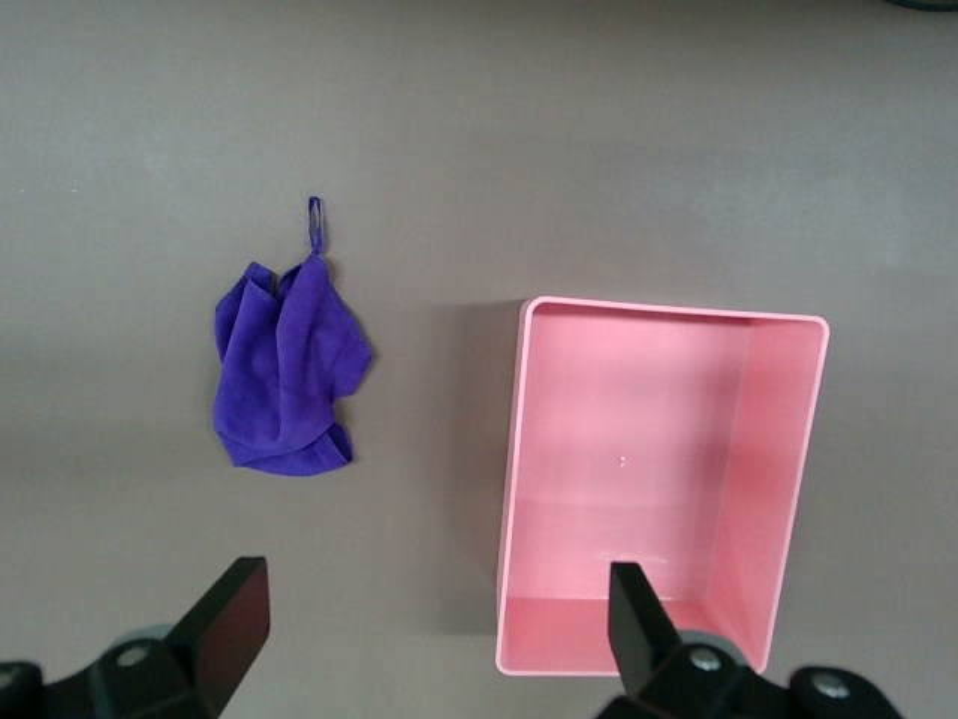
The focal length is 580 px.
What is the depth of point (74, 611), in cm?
55.6
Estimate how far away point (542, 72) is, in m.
0.497
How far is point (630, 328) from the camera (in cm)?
54.1
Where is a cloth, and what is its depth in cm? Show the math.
Position in the image: (294, 351)
Opposite edges: (215, 335), (362, 337)
Size in the image = √((362 - 215)² + (337 - 335)²) = 147 px
True size ≈ 12.8 cm
Depth = focal length · true size / size in the image = 580 · 12.8 / 147 = 50.5 cm
